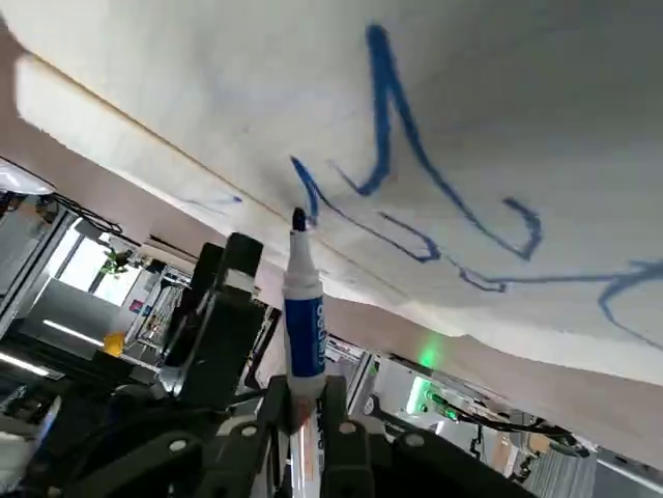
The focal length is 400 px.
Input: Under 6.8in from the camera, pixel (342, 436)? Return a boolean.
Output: true
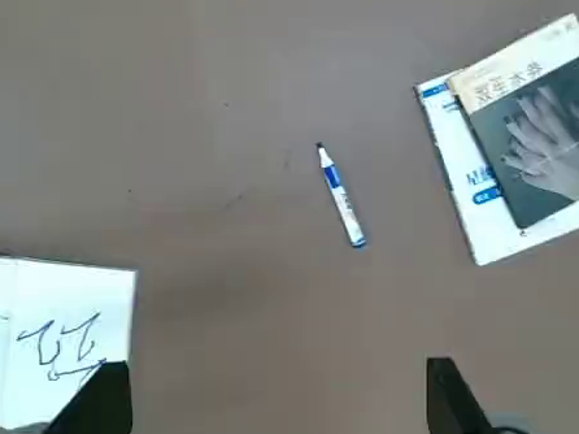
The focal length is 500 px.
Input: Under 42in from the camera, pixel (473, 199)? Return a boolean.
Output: true
